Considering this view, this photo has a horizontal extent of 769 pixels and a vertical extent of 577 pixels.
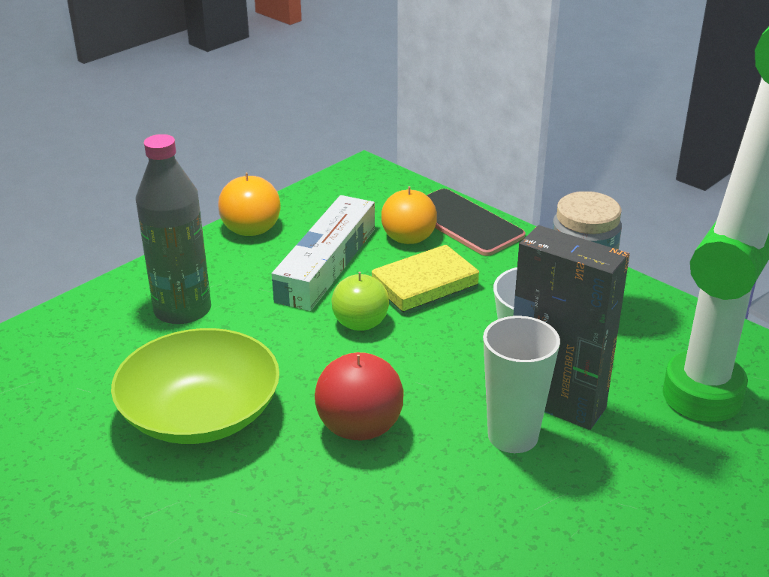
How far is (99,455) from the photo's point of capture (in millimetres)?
967

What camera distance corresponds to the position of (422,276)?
1.16 m

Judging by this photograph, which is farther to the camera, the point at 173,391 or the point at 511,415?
the point at 173,391

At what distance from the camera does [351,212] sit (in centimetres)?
124.8

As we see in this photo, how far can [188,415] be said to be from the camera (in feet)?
3.30

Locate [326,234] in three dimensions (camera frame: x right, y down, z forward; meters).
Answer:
(-0.067, -0.062, 1.206)

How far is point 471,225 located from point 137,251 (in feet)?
6.08

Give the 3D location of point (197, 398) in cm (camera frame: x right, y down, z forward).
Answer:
(-18.3, 10.7, 102.6)

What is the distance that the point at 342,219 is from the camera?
1235 millimetres

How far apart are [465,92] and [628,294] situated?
4.800ft

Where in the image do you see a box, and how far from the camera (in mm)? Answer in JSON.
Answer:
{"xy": [577, 312], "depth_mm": 931}

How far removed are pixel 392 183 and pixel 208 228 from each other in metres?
0.25

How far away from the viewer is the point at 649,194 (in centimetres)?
320.8

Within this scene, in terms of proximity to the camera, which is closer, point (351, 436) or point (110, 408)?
point (351, 436)

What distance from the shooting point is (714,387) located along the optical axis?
989 mm

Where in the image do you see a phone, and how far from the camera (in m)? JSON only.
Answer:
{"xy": [473, 224], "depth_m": 1.285}

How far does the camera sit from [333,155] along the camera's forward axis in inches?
134.97

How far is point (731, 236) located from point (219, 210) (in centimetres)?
61.1

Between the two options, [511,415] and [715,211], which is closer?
[511,415]
